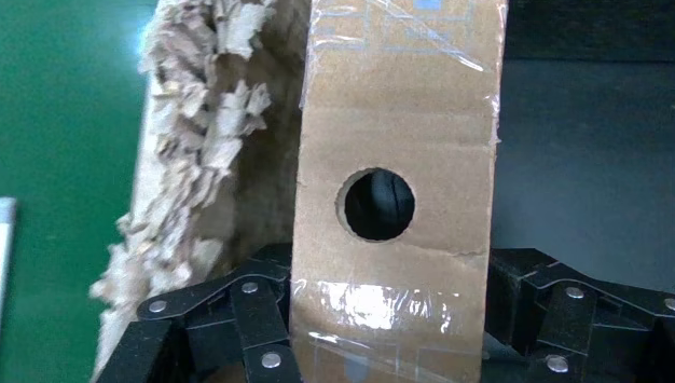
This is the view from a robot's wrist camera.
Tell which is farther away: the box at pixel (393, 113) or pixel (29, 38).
pixel (29, 38)
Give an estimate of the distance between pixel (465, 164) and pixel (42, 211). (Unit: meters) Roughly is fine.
0.39 meters
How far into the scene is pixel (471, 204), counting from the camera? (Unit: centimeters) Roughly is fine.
12 centimeters
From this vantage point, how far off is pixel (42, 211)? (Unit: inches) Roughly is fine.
15 inches
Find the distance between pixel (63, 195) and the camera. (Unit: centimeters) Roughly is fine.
39 centimeters
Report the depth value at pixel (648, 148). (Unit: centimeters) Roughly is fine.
32 centimeters
